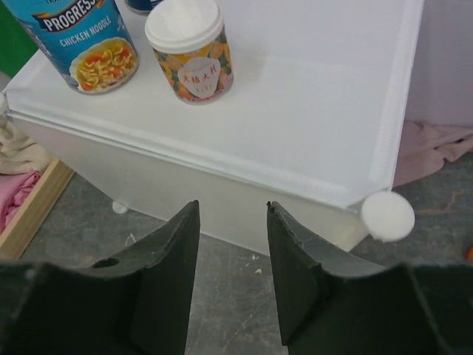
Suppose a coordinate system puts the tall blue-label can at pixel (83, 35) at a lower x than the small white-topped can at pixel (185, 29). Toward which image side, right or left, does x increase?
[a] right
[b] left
[a] right
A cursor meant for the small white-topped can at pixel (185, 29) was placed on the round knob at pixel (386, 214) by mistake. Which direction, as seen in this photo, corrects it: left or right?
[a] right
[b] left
[b] left
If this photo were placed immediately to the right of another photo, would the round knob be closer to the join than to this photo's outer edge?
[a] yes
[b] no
[b] no
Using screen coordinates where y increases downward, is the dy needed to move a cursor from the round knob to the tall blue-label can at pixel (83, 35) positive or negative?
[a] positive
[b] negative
[b] negative
